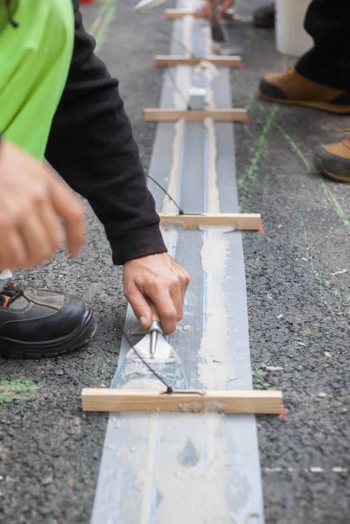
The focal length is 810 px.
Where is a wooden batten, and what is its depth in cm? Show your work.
Position in the image: (182, 400)
Endpoints: (81, 397), (281, 402)
Span in pixels = √((281 − 81)² + (402 − 397)²) = 200 px
Real span ≈ 34.1 cm
Depth = focal length × real span ÷ span in pixels = 810 × 34.1 ÷ 200 = 138.1 cm
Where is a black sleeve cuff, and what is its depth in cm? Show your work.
Position in the image: (136, 243)
Endpoints: (112, 249), (162, 237)
Span in pixels = √((162 − 112)² + (249 − 237)²) = 51 px
Real span ≈ 9.6 cm
Depth = focal length × real span ÷ span in pixels = 810 × 9.6 ÷ 51 = 152.5 cm
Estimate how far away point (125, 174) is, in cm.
149.7
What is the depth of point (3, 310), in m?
1.512
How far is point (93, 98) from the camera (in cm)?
146.4
